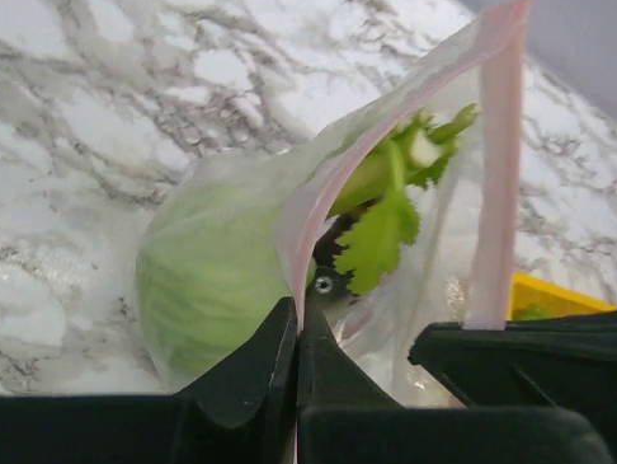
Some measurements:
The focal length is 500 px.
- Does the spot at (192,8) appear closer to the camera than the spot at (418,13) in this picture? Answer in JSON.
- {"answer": true}
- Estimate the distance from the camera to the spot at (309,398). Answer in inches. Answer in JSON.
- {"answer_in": 3.1}
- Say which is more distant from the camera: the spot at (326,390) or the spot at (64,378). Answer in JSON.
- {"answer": "spot at (64,378)"}
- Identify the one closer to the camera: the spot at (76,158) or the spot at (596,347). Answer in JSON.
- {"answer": "spot at (596,347)"}
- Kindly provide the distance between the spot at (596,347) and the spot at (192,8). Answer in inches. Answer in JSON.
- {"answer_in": 17.8}
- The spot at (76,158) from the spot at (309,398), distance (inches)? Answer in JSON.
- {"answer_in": 15.1}
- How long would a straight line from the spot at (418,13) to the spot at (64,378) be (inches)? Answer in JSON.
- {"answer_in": 21.9}
